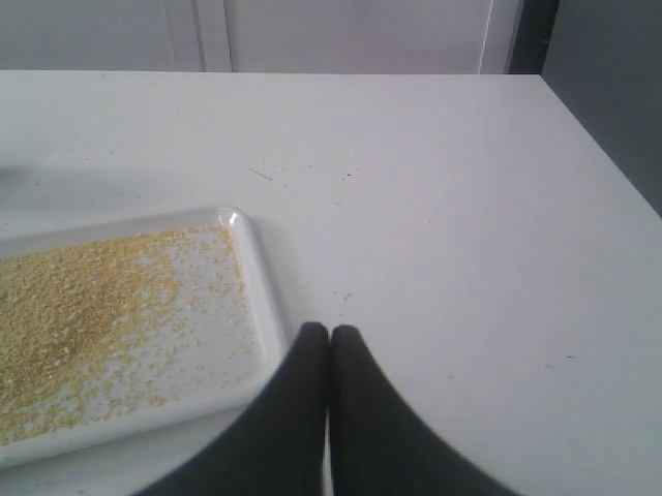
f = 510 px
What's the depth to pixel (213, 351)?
12.0 inches
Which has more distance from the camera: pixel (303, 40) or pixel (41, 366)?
pixel (303, 40)
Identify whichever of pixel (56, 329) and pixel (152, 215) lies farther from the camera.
pixel (152, 215)
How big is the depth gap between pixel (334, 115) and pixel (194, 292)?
9.5 inches
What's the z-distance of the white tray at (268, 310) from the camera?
13.0 inches
